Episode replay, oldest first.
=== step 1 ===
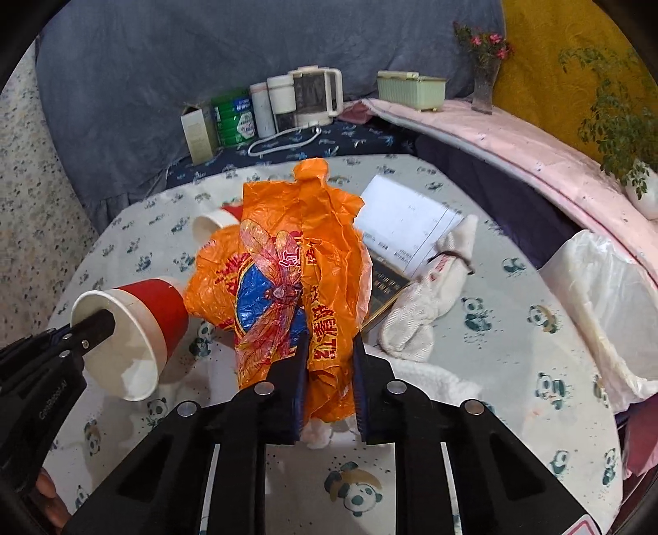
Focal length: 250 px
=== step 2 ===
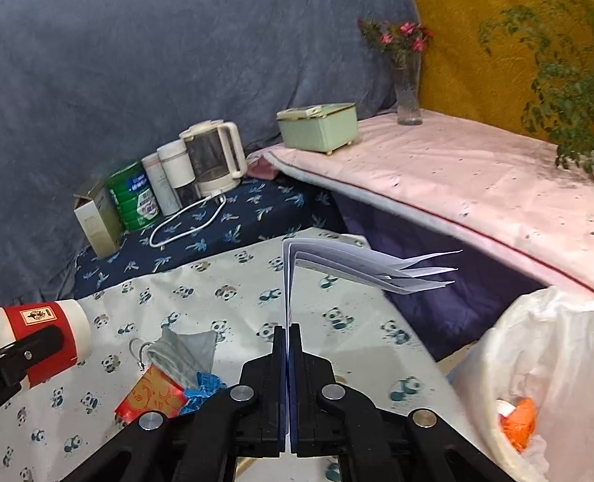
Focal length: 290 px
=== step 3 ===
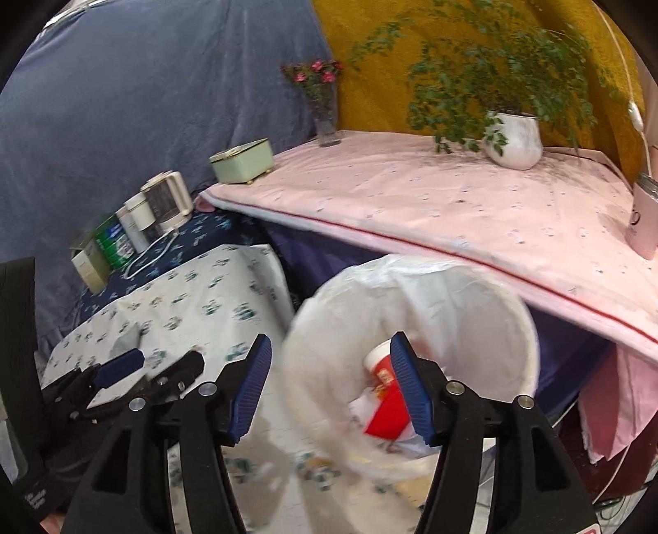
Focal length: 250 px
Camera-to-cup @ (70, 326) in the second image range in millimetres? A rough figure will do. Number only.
152
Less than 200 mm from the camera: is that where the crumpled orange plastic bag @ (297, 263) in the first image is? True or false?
true
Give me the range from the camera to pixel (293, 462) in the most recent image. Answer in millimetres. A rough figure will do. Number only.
167
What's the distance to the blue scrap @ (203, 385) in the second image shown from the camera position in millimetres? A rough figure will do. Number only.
242
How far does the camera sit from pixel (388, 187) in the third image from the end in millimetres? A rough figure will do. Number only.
253
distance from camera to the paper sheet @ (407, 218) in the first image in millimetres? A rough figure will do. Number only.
232
